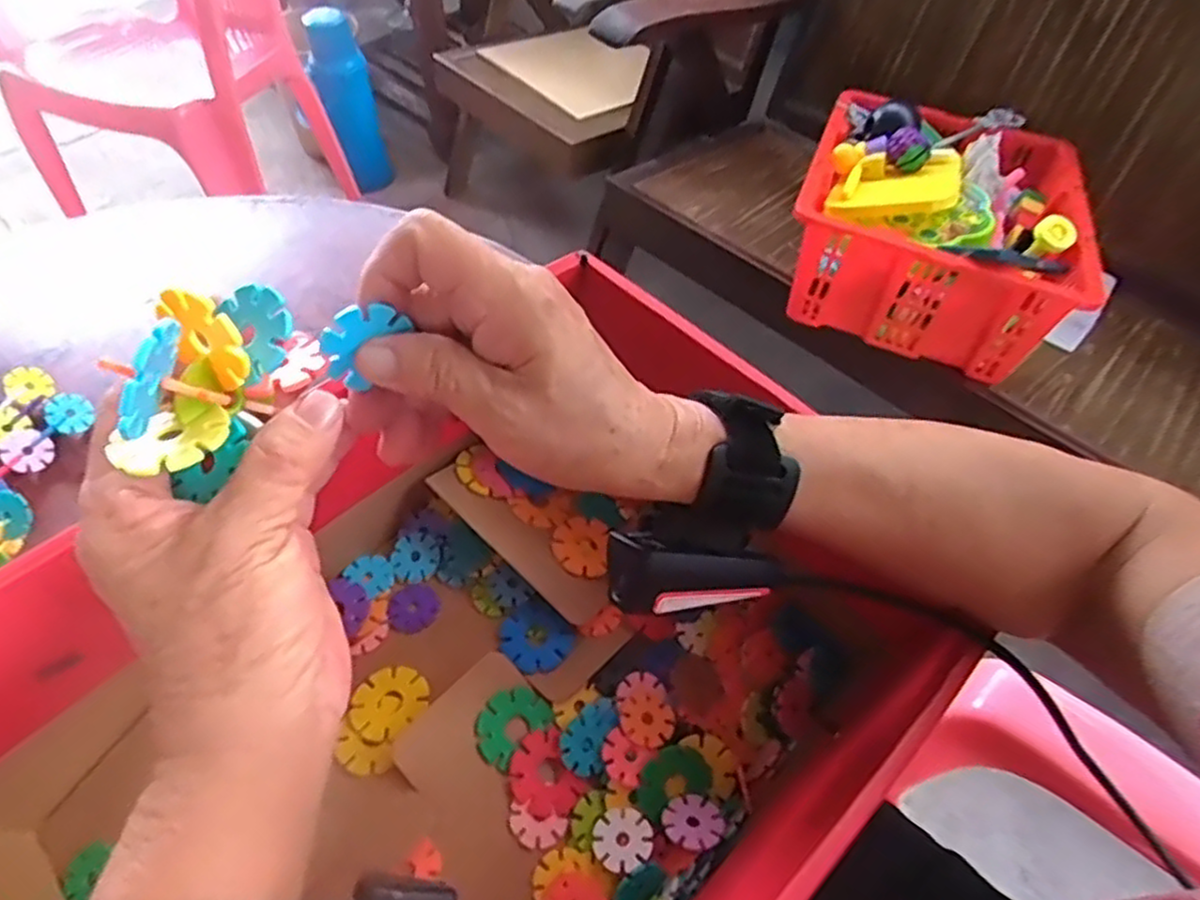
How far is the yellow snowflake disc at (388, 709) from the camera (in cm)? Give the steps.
Edges: (354, 732), (418, 672)
Physical size ≈ 5.0 cm
Size in the image = √((418 - 354)² + (732 - 672)²) = 88 px
Focal length ≈ 720 px
Depth = focal length · physical size / size in the image = 720 · 5.0 / 88 = 40.9 cm
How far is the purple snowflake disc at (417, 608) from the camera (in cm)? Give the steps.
Edges: (388, 608), (439, 608)
Physical size ≈ 3.2 cm
Size in the image = 439 - 388 = 51 px
Depth = focal length · physical size / size in the image = 720 · 3.2 / 51 = 45.2 cm
